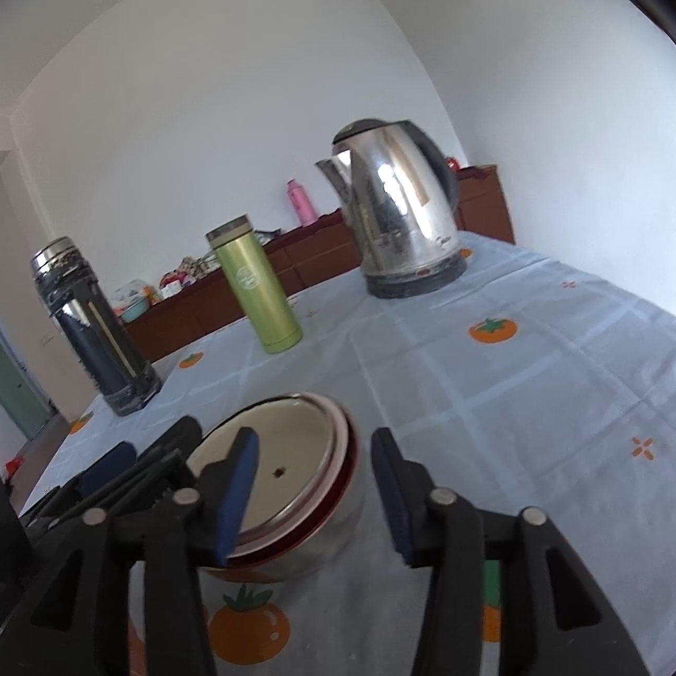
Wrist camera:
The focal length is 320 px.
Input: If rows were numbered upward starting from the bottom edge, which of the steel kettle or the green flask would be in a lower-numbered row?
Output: the green flask
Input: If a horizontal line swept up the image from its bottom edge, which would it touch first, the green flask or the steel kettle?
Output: the green flask
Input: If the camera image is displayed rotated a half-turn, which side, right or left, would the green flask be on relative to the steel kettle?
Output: right
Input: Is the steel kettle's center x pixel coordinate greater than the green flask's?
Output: yes
